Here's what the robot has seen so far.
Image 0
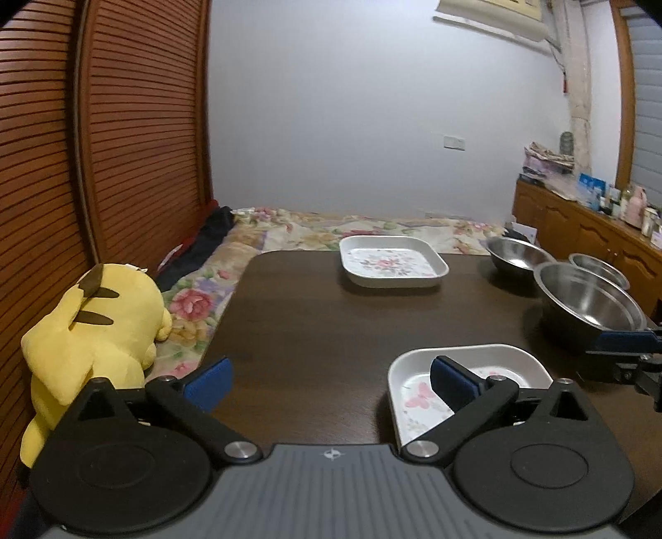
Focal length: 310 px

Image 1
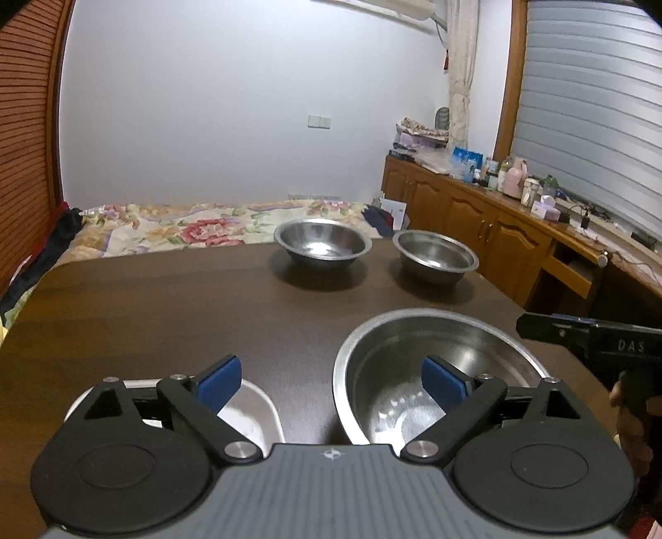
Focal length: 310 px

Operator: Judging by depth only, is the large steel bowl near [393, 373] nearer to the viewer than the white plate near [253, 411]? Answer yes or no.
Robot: No.
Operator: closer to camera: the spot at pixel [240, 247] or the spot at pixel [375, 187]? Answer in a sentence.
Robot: Between the spot at pixel [240, 247] and the spot at pixel [375, 187], the one more in the foreground is the spot at pixel [240, 247].
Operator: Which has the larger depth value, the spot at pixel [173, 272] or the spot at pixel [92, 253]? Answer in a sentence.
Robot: Out of the spot at pixel [173, 272] and the spot at pixel [92, 253], the one further from the camera is the spot at pixel [92, 253].
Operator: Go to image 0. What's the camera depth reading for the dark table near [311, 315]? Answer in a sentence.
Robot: The distance from the camera to the dark table near [311, 315] is 0.34m.
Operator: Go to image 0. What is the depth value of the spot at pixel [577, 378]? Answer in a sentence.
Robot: The photo places the spot at pixel [577, 378] at a depth of 0.24m.
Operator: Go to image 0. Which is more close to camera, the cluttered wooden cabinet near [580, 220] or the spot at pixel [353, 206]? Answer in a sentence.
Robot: The nearer to the camera, of the cluttered wooden cabinet near [580, 220] and the spot at pixel [353, 206], is the cluttered wooden cabinet near [580, 220].
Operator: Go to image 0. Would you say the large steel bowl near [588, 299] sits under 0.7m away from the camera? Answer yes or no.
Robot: Yes.
